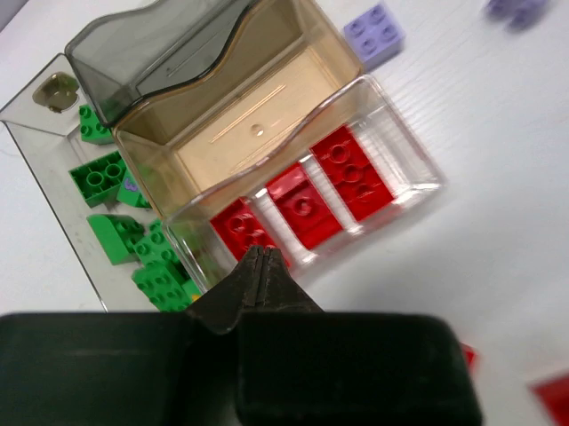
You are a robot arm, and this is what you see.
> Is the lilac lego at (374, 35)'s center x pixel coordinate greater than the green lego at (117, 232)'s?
yes
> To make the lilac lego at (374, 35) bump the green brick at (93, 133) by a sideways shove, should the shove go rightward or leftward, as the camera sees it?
leftward
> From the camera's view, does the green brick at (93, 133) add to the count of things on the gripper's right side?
no
